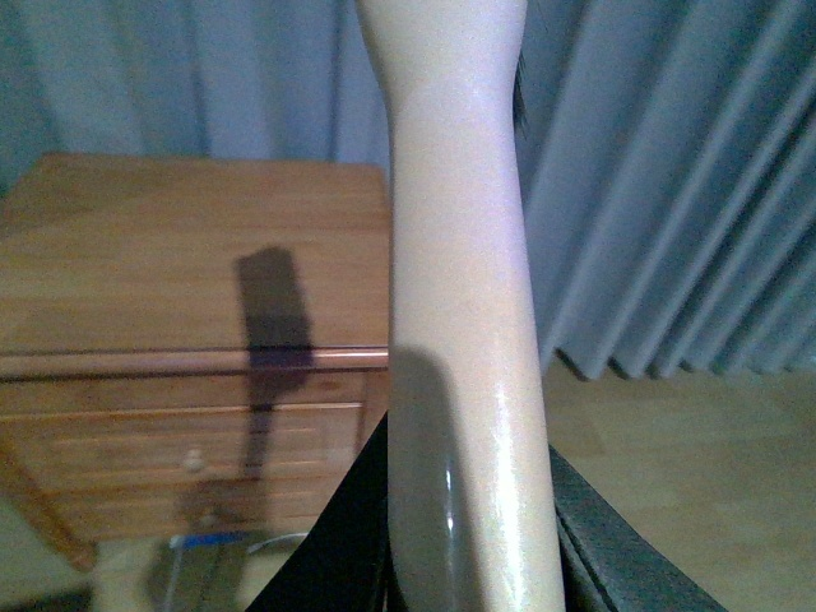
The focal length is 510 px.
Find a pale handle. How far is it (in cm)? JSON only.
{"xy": [459, 255], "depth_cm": 7.9}
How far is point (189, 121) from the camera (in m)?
0.704
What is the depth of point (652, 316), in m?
0.911
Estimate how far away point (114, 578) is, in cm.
68.0
